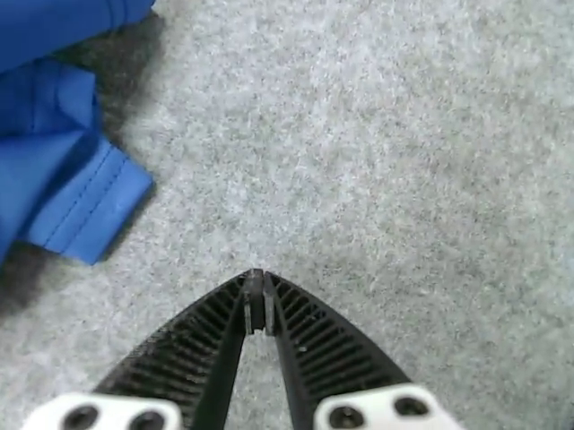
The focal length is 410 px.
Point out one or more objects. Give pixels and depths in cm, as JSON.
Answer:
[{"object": "blue sleeve", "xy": [54, 161], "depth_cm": 12.7}]

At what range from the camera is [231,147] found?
0.493ft

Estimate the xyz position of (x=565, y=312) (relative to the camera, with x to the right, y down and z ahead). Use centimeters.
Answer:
(11.2, 4.0, 15.8)

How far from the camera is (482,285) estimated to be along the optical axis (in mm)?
156

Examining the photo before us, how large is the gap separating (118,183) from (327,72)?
0.283 ft

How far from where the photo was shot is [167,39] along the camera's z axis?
150 mm

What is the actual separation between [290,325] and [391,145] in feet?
0.279

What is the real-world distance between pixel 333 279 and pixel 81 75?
0.107 meters

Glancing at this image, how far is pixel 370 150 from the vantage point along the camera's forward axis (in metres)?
0.155

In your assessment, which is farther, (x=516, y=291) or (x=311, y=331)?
(x=516, y=291)

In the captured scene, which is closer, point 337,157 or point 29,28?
point 29,28

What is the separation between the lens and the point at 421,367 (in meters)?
0.153

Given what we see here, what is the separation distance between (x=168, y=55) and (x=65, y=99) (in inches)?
1.66

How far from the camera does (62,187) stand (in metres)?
0.132

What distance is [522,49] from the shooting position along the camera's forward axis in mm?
162

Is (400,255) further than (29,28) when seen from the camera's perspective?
Yes

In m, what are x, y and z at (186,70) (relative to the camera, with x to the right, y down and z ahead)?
(-0.034, -0.051, 0.150)

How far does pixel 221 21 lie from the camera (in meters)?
0.152
